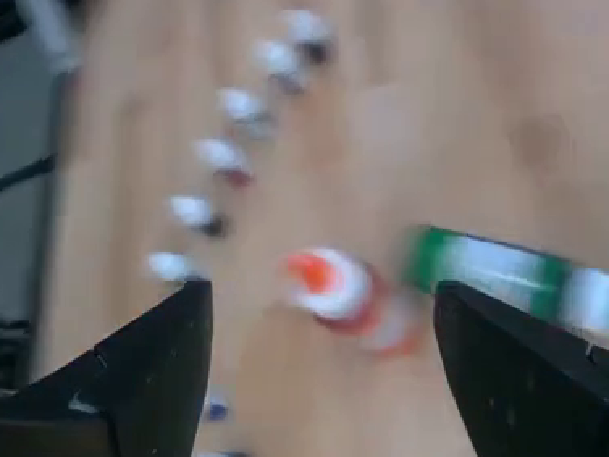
Prompt: Where does the green bottle at column 569, row 294 sit laterally compared with the fingertips, in cm? Positive means left.
Response: -11.4

Prompt: Could you estimate how far the green bottle at column 569, row 294 is from the camera, in cm?
Response: 23.0

Prompt: What's the horizontal offset of the red-capped food coloring bottle at column 343, row 293 from the tool tip in this view, in cm? Positive means left.
Response: -1.2

Prompt: how far ahead of the gripper tips is the red-capped food coloring bottle at column 343, row 293 along its axis
(Unit: cm)
Response: 9.2

